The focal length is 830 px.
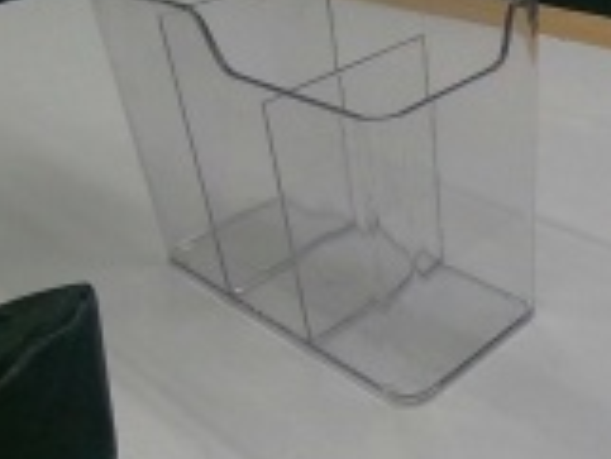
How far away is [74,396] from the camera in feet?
0.254

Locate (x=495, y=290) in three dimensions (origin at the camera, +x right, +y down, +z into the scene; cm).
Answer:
(5.5, 1.8, 23.3)

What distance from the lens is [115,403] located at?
247mm

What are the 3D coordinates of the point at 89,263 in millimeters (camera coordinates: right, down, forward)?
(-77, 13, 316)

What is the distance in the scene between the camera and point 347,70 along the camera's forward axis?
227 mm

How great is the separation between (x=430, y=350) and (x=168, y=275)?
11.4 centimetres

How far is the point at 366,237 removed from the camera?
200 millimetres

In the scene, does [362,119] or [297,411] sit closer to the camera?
[362,119]

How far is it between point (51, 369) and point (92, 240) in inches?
10.34

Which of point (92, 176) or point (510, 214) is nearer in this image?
point (510, 214)

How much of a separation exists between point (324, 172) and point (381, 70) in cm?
4.9

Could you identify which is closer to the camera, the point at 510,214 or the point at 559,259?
the point at 510,214

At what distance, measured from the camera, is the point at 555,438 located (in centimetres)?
20.7

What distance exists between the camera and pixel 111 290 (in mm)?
299

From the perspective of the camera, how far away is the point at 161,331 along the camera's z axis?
275 millimetres

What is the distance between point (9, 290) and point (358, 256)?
6.16 inches

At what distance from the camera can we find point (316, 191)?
20.7 centimetres

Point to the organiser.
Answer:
(332,161)
